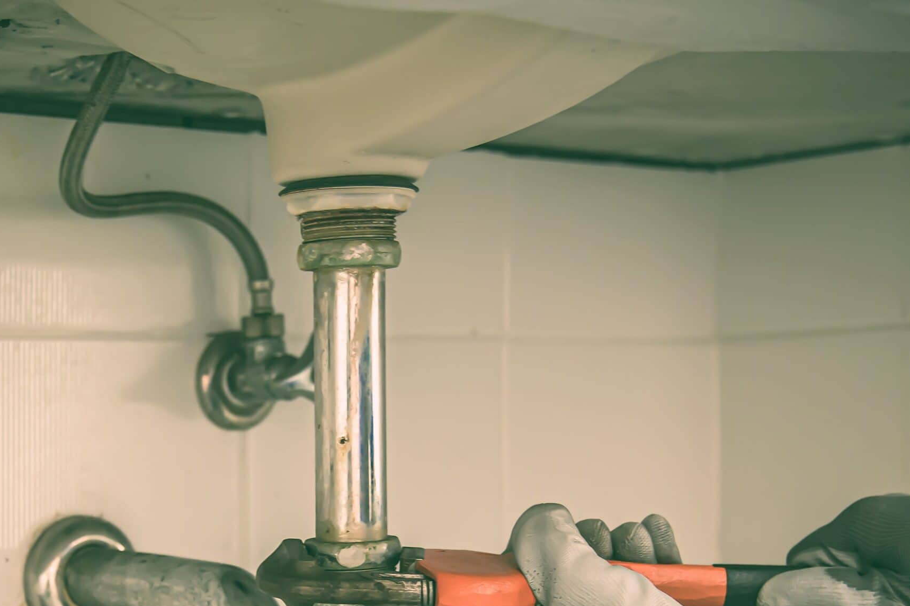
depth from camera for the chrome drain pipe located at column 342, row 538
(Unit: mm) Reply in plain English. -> Roughly 818 millimetres from the viewpoint.
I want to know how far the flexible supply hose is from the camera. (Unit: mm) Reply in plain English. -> That's 935 millimetres.
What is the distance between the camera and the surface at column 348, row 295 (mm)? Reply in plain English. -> About 817 millimetres.
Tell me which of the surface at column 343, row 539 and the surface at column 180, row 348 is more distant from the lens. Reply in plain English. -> I think the surface at column 180, row 348.
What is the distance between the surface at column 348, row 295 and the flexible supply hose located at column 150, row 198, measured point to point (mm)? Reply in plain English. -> Roughly 174 millimetres in a straight line.
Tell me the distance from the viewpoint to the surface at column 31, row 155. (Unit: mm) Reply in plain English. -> I'd estimate 932 millimetres.
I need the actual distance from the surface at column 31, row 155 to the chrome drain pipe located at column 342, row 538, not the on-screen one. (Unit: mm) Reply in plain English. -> ~279 millimetres
